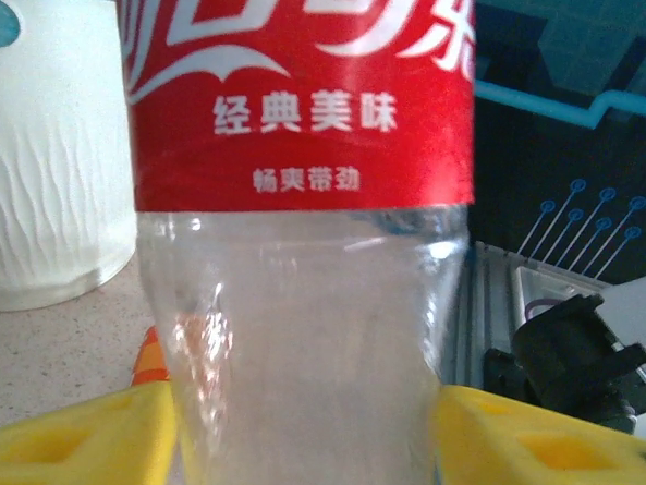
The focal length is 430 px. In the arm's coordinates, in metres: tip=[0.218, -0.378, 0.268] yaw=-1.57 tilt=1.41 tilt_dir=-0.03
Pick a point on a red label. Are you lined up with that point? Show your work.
Red label: pixel (297, 133)
Where the gripper would land, going straight down: below the picture
Error right in the picture ≈ -0.012 m
Error up in the picture ≈ -0.004 m
Picture right, in the arm's axes = (cos(yaw), sin(yaw)) = (cos(-1.57), sin(-1.57)) = (0.001, -1.000)
Picture up, in the arm's axes = (-sin(yaw), cos(yaw)) = (1.000, 0.001)
Move = error right × picture right + error up × picture up = -0.012 × (0.001, -1.000) + (-0.004) × (1.000, 0.001) = (-0.004, 0.012) m
Goal = tip + move = (0.218, -0.378) + (-0.004, 0.012) = (0.214, -0.366) m
Length of the move = √((-0.004)² + 0.012²) = 0.013 m
Lined up (within 0.02 m)? 0.013 < 0.02, so yes
